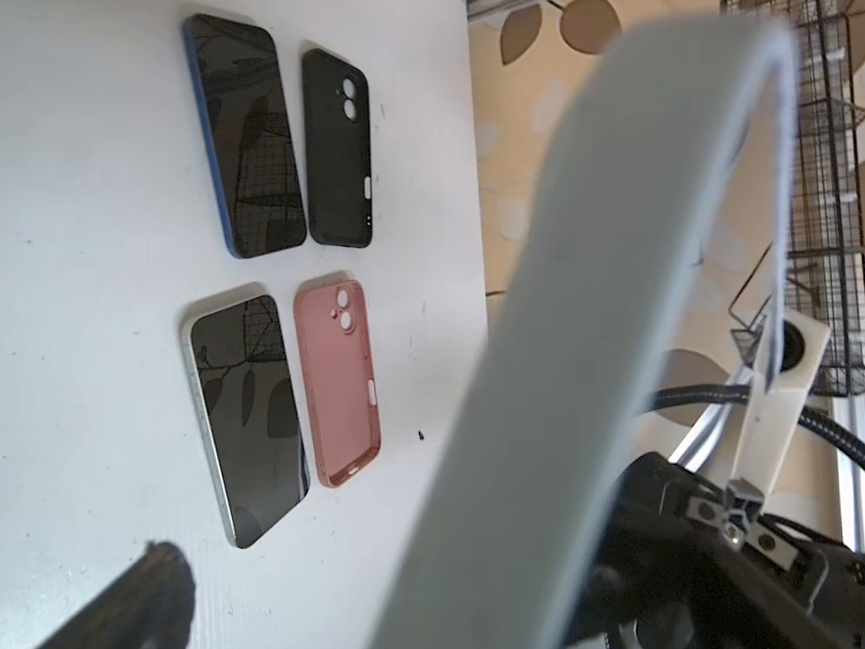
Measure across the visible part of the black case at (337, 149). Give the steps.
Real span: about 15.4 cm
Endpoints: (334, 56), (342, 245)
Span in the image = sqrt((342 - 334)^2 + (245 - 56)^2) = 189 px
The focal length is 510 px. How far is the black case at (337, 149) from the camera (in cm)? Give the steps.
Distance from the camera = focal length * real span / span in the image = 510 * 15.4 / 189 = 41.6 cm
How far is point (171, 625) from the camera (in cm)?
8.7
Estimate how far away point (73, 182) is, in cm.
26.2
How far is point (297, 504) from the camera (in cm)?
37.2
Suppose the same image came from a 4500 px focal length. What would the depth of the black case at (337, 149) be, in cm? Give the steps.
Distance from the camera = focal length * real span / span in the image = 4500 * 15.4 / 189 = 366.7 cm
